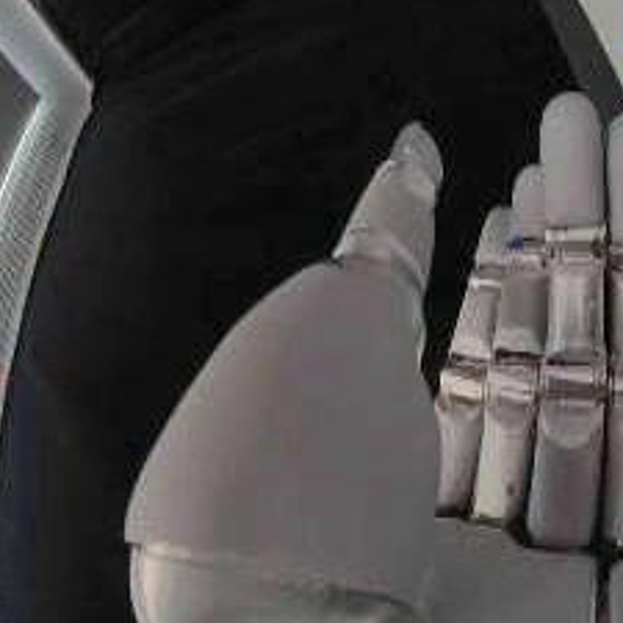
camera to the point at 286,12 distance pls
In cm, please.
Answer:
114.4 cm
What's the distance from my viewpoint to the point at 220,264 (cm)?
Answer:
91.2 cm
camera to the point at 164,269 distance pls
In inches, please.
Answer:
39.0 in
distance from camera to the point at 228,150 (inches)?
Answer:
40.4 in
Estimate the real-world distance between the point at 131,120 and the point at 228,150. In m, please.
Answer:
0.633 m
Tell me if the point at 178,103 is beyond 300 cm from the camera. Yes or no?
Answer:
No
